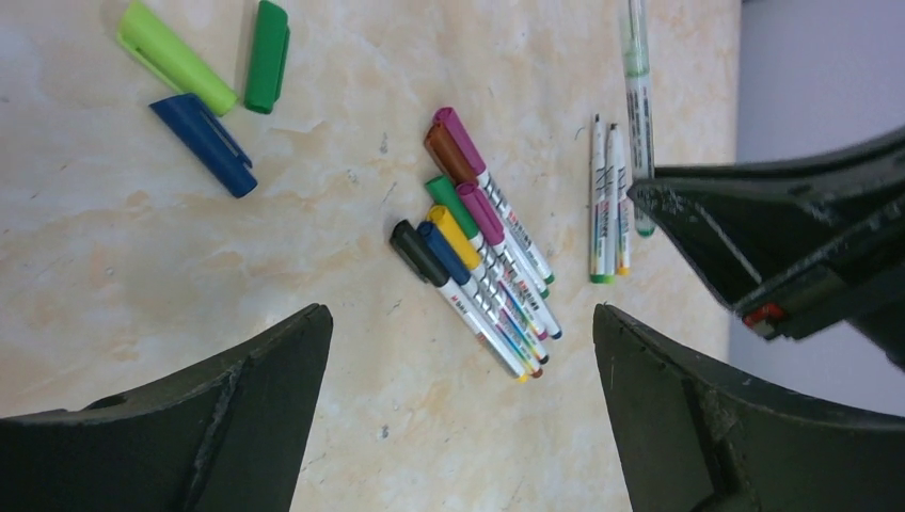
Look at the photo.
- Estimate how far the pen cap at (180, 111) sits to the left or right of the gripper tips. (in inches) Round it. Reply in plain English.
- Centering the tool tip on the pen cap at (180, 111) calls for a sideways translation of 4 in to the left.
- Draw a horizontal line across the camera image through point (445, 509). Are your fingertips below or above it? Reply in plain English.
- In the camera image, the fingertips are above point (445, 509).
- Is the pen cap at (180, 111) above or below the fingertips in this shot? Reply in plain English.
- The pen cap at (180, 111) appears above the fingertips in the shot.
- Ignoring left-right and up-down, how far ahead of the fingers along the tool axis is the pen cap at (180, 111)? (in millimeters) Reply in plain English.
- The remaining forward travel before the fingers are even with the pen cap at (180, 111) is 57 mm.
